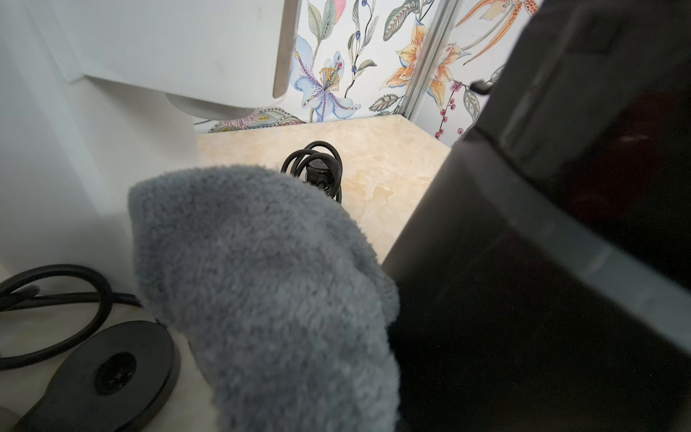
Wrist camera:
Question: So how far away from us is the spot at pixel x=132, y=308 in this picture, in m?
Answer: Close to 0.177 m.

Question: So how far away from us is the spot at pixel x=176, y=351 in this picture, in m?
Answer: Close to 0.165 m.

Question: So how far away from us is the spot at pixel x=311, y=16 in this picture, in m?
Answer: Close to 0.395 m.

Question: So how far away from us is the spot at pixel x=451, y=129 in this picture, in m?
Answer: Close to 0.634 m.

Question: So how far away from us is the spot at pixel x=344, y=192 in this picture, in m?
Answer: Close to 0.346 m.

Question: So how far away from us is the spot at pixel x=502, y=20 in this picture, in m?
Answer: Close to 0.498 m.

